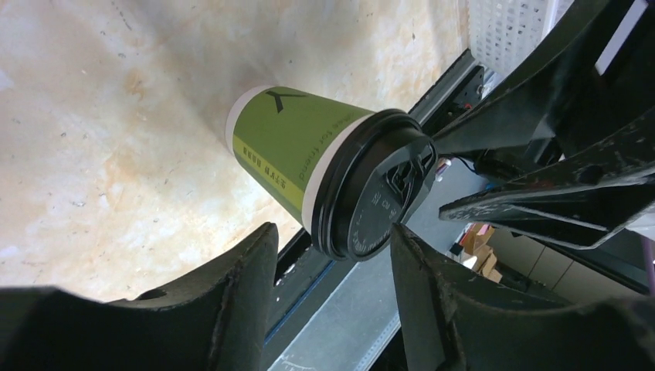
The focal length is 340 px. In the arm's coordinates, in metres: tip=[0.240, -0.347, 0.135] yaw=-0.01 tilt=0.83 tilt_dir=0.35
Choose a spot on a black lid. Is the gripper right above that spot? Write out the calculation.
Black lid: at (378, 178)
Going straight down, the gripper lands at: (202, 141)
Gap right in the picture ≈ 0.031 m
Gap up in the picture ≈ 0.012 m (as if seen from straight overhead; perspective puts the point's pixel below the landing spot)
Picture right, in the arm's axes = (cos(yaw), sin(yaw)) = (cos(-0.01), sin(-0.01)) = (1.000, -0.010)
Picture up, in the arm's axes = (-sin(yaw), cos(yaw)) = (0.010, 1.000)
Move = gap right * picture right + gap up * picture up = 0.031 * (1.000, -0.010) + 0.012 * (0.010, 1.000) = (0.031, 0.012) m
New position = tip + move = (0.240, -0.347) + (0.031, 0.012) = (0.271, -0.335) m
Distance to move = sqrt(0.031^2 + 0.012^2) = 0.033 m
Lined up (within 0.02 m)? 0.033 >= 0.02, so no
